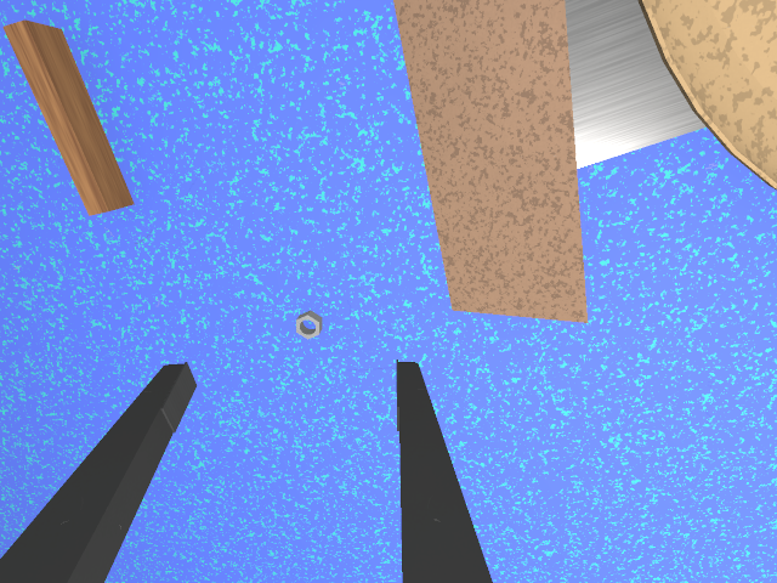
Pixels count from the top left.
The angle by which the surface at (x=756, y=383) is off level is 0°.
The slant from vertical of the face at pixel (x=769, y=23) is 90°.
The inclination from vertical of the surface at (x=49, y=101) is 90°.
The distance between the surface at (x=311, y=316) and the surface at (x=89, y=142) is 0.099 metres.
